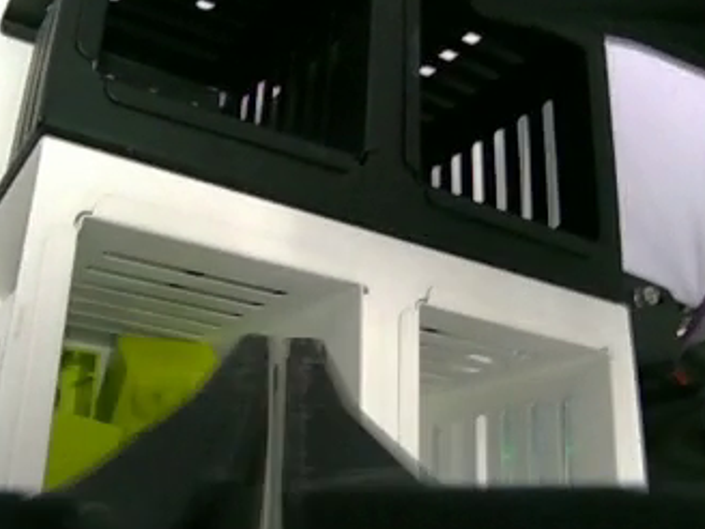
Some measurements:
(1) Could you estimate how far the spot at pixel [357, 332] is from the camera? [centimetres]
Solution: approximately 21.4cm
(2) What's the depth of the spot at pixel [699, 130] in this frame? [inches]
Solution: approximately 22.6in
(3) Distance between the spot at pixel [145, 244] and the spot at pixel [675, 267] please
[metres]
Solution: approximately 0.402m
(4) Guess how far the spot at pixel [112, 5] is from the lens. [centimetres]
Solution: approximately 29.4cm
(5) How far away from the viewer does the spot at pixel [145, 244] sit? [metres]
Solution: approximately 0.195m
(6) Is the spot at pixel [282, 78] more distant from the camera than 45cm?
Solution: no
